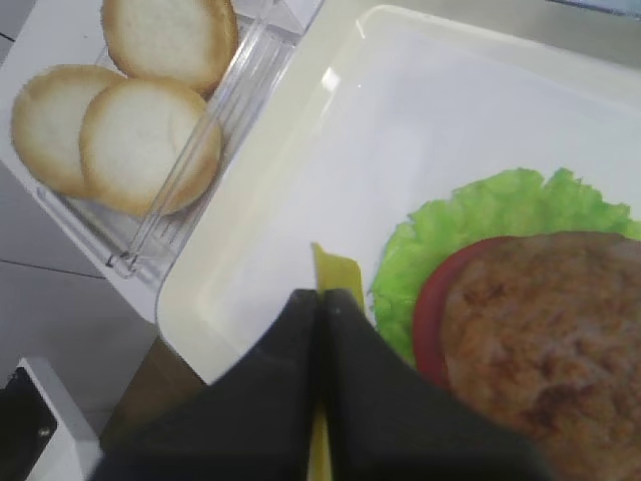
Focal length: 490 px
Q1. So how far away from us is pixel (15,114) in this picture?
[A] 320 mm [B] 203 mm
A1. A

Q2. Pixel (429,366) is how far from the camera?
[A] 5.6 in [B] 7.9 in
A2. B

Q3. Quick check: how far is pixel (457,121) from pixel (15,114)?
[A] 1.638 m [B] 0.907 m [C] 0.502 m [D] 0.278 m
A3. D

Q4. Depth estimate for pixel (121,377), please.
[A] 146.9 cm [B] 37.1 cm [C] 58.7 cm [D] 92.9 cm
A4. A

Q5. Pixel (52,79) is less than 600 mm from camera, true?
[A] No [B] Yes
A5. B

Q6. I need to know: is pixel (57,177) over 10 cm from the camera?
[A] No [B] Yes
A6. B

